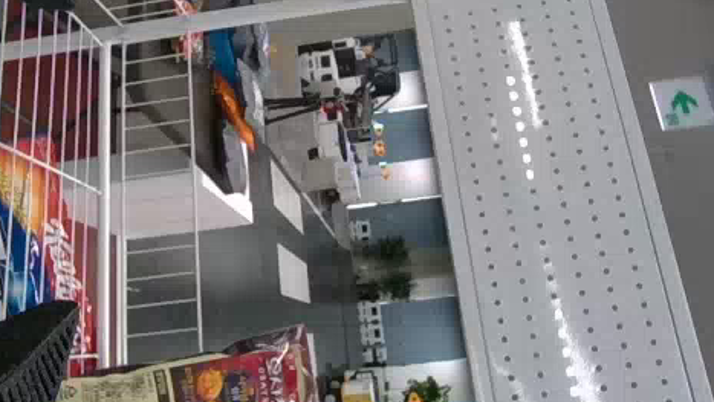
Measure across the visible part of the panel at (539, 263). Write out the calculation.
Physical size: about 19.0 cm
Edge pixels: (457, 279), (669, 240)
Size in pixels = sqrt((669 - 457)^2 + (279 - 240)^2) = 216 px
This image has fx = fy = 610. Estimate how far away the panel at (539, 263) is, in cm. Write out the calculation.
Depth = focal length * physical size / size in pixels = 610 * 19.0 / 216 = 53.7 cm
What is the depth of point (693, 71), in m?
2.46
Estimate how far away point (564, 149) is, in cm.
56.0
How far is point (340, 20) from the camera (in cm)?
242.1
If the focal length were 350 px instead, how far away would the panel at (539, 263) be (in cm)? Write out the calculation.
Depth = focal length * physical size / size in pixels = 350 * 19.0 / 216 = 30.8 cm
